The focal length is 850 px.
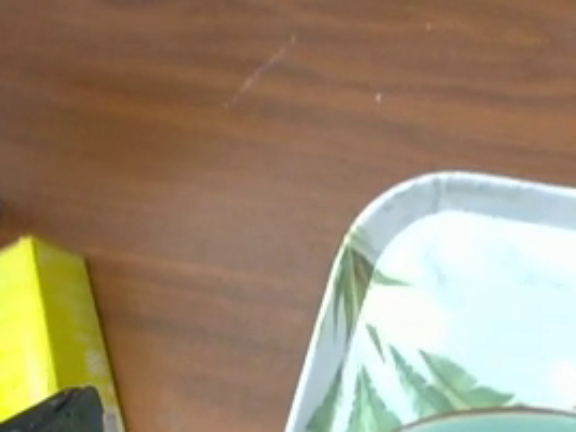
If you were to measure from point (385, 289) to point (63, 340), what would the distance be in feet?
0.44

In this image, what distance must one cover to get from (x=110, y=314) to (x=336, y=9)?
17.0cm

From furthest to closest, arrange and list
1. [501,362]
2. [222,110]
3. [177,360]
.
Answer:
[222,110] > [177,360] > [501,362]

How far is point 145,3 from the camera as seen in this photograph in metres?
0.43

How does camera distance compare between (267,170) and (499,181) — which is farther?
(267,170)

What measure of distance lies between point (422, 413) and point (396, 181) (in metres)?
0.10

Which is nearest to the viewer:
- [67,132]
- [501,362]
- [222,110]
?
[501,362]

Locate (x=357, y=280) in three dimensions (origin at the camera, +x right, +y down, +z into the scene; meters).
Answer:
(0.028, 0.026, 0.336)

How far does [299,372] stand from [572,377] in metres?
0.11

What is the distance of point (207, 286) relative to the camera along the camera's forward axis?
371 mm

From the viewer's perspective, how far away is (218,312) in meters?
0.36

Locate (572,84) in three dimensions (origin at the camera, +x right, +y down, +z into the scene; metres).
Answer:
(0.115, -0.053, 0.339)

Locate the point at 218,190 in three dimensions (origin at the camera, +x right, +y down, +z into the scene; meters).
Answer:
(-0.031, -0.011, 0.383)

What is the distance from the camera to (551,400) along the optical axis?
30.0 centimetres

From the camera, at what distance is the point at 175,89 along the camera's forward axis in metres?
0.41

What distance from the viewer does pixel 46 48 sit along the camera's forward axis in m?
0.44

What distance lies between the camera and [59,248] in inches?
14.91

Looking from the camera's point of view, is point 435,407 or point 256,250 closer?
point 435,407

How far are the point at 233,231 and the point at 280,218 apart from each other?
0.02 meters

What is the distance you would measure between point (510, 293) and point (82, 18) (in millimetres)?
258

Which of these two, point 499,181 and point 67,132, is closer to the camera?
point 499,181

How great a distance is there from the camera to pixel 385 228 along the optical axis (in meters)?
0.34

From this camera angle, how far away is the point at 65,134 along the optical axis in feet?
1.39
